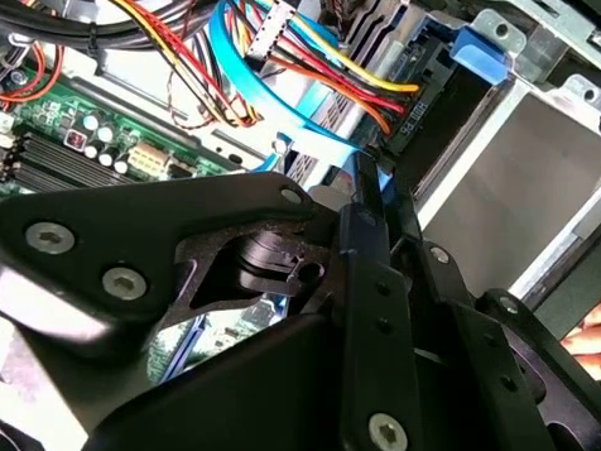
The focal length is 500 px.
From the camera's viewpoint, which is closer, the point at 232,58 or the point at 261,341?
the point at 261,341

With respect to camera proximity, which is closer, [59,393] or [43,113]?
[59,393]

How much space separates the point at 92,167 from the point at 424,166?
0.218 m

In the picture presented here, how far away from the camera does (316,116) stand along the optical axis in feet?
0.746

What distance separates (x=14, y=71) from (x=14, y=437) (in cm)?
24.0

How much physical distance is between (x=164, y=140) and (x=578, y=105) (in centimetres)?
22.9

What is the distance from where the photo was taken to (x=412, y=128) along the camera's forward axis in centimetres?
15.2

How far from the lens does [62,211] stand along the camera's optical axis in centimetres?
8.1

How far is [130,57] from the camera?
29.3cm

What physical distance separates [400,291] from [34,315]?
0.200 feet

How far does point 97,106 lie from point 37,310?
10.09 inches

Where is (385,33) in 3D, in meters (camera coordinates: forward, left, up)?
(0.191, -0.033, 0.074)

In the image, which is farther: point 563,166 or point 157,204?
point 563,166

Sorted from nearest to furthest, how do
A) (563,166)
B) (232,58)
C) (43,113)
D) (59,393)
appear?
(59,393), (232,58), (563,166), (43,113)

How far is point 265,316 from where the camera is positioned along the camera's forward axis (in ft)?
1.209

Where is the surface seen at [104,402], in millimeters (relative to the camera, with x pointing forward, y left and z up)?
(69, 26, -24)

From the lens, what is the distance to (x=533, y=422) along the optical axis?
0.252ft

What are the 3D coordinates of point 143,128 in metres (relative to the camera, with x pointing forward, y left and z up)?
(0.304, 0.093, 0.058)

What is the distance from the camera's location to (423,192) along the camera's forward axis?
172mm

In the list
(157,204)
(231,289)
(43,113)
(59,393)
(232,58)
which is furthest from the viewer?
(43,113)

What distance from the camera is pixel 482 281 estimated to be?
0.743ft

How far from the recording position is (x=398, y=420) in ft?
0.224

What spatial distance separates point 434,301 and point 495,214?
6.03 inches
